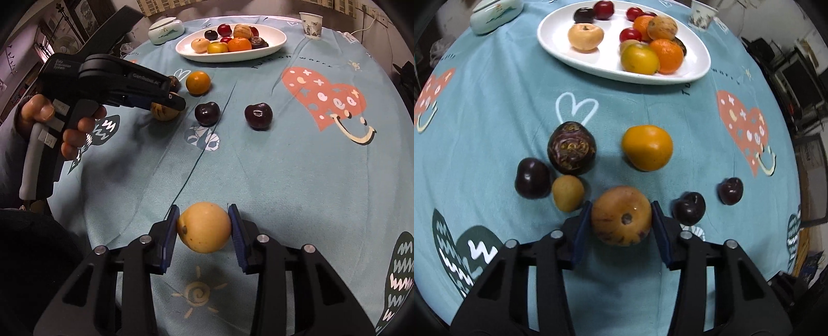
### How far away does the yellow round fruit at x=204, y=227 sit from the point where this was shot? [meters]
0.095 meters.

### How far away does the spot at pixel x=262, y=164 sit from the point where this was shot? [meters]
0.155 meters.

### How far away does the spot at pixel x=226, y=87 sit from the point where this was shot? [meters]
0.217 meters.

